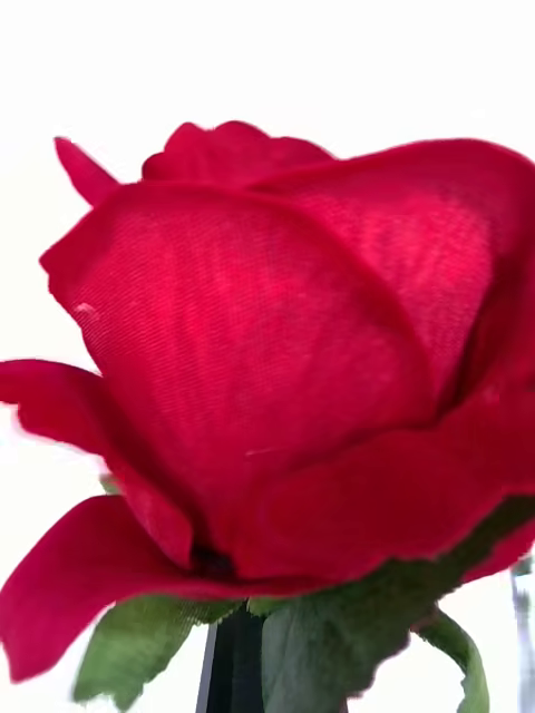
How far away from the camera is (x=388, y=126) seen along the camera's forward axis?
0.271 metres

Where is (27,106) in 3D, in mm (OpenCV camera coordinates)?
(-135, -145, 249)

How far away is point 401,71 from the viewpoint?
0.270 metres

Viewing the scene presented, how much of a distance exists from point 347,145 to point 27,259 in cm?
20.4

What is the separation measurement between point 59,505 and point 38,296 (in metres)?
0.126

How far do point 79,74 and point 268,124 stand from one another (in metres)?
0.113

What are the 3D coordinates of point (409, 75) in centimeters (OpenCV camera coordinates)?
(9.2, -17.7, 27.1)

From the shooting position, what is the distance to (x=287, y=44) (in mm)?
262

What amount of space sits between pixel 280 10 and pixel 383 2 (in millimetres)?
65

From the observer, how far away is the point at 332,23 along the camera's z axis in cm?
26.4

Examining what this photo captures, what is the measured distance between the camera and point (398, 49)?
0.269 m

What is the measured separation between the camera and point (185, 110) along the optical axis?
0.848 ft

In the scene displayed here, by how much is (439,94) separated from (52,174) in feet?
0.795

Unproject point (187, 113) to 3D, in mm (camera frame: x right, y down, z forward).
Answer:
(-44, -146, 259)

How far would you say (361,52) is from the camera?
0.877 feet

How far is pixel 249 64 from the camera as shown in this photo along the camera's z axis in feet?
0.856

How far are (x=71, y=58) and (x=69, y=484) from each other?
0.250 m

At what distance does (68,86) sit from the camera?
25.1 centimetres
